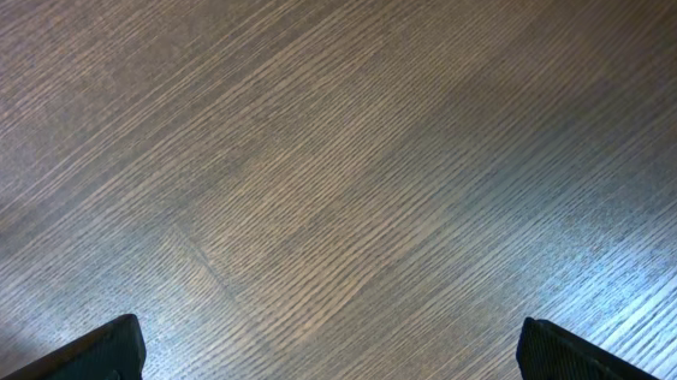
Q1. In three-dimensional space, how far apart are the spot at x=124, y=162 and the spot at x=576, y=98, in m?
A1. approx. 0.277 m

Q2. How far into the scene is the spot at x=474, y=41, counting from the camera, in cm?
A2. approx. 24.1 cm

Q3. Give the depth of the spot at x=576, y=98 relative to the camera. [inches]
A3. approx. 9.5 in

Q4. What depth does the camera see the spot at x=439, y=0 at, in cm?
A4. approx. 24.2 cm

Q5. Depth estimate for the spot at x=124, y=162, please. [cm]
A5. approx. 22.9 cm

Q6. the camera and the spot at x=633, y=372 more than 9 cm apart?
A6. no

